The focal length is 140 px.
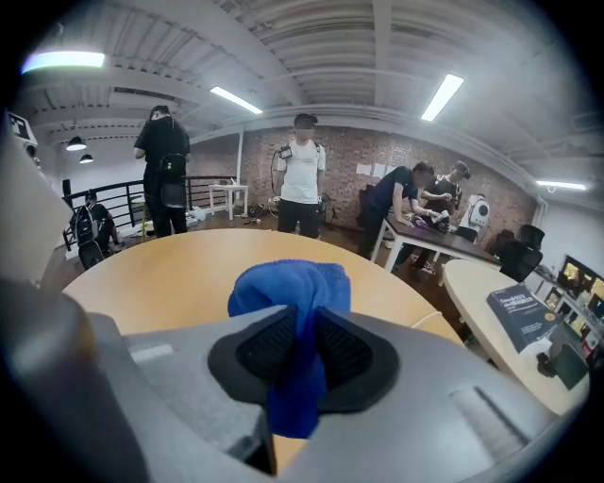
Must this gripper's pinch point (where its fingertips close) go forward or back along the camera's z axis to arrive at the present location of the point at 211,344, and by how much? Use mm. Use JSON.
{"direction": "back", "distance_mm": 50}

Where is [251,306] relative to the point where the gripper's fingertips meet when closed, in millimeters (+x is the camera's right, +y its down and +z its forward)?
(-40, 4, 4)

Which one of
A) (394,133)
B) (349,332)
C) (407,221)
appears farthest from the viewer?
(394,133)

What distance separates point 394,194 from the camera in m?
1.240

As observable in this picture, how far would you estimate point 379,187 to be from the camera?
1.411 meters

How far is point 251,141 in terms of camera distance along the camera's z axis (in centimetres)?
333.7

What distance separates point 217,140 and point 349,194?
4315mm

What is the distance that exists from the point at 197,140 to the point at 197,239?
19.324ft

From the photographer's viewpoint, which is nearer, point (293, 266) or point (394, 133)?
point (293, 266)

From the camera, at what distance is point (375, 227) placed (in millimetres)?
1603

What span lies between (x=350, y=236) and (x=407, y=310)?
107.66 inches

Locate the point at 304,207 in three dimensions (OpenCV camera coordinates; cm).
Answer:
(-2.2, -32.8, 141.8)

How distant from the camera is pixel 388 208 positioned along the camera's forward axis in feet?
4.876

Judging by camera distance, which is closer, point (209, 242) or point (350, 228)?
point (209, 242)

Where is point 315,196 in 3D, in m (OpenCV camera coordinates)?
(0.094, -0.439, 1.419)

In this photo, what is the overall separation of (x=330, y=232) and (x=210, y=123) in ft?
15.646

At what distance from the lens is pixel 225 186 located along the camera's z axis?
2703mm

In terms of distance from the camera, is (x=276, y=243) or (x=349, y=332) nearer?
(x=349, y=332)

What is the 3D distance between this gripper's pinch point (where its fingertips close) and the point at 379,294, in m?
0.292

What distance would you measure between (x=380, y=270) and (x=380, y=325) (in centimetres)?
39.9

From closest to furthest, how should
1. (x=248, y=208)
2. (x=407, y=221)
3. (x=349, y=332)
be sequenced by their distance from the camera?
(x=349, y=332) → (x=407, y=221) → (x=248, y=208)

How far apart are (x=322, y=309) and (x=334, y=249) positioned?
433 millimetres

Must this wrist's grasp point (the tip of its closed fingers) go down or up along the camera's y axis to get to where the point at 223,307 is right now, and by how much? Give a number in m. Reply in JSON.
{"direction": "down", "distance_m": 0.076}

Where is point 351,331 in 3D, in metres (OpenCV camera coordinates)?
(0.026, 0.053, 0.071)

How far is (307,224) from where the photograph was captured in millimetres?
1508

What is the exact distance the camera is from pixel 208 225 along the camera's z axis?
8.282ft

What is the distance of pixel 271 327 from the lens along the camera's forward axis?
0.245 ft
